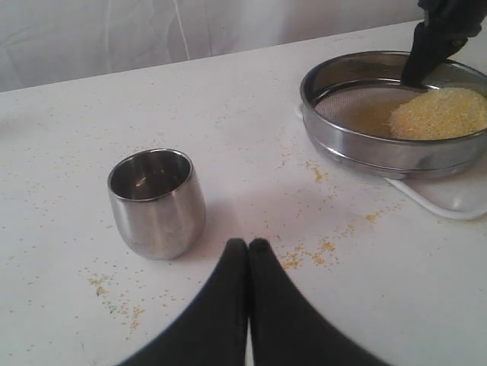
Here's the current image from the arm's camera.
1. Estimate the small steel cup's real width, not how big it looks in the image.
6.9 cm
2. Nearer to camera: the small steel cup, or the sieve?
The small steel cup
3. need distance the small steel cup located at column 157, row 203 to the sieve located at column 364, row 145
19.8 cm
